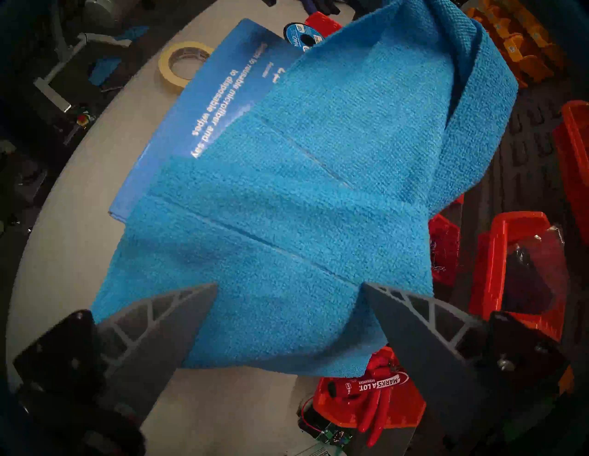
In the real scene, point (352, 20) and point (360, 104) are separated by 0.754 m, point to point.
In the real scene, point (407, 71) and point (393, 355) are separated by 0.303 m, point to point.
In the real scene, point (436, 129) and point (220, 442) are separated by 0.483 m, point to point.
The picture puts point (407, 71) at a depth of 0.115 m.
